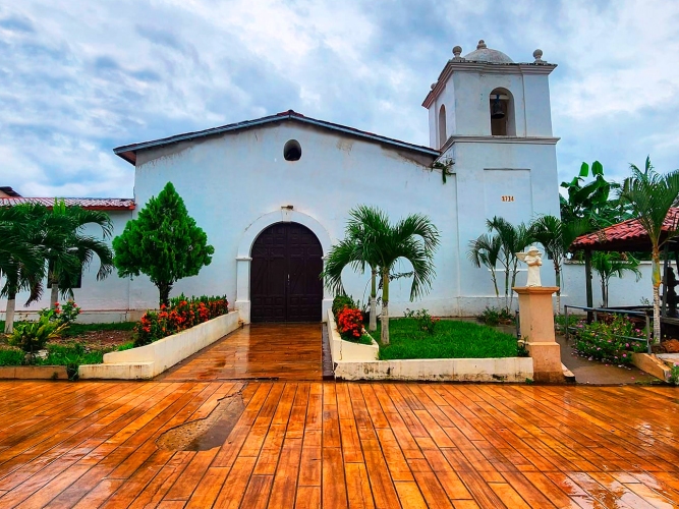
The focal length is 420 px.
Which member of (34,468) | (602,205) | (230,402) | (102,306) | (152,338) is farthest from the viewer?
(602,205)

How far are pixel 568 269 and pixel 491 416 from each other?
10.4 m

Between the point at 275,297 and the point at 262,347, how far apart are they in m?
4.32

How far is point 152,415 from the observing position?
174 inches

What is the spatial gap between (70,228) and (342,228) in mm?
7101

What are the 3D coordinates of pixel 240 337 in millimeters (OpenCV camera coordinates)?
(-2332, 1957, 9929)

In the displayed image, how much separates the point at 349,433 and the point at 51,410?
3.34 m

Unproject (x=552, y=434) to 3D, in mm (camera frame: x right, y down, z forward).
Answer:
(1995, 1688, 3996)

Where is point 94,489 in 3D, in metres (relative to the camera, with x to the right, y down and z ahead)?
(-1.65, 1.57, 2.81)

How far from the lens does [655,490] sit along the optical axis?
2905 mm

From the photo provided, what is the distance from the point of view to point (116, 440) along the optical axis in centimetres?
372

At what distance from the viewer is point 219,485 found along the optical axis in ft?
9.50

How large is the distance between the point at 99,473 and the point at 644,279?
52.0 ft

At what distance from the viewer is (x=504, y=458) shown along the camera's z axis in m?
3.40

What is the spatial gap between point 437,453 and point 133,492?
2.28 metres

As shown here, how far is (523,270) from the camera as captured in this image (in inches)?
501

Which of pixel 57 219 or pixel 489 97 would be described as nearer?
pixel 57 219

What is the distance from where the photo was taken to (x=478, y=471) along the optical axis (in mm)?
3143

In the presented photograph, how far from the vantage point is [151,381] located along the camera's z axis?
6022 millimetres

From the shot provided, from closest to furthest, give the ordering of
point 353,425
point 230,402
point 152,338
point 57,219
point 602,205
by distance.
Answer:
point 353,425 → point 230,402 → point 152,338 → point 57,219 → point 602,205

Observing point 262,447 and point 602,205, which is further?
point 602,205

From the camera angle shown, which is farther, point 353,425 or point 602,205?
point 602,205

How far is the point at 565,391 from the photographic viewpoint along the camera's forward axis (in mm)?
5761
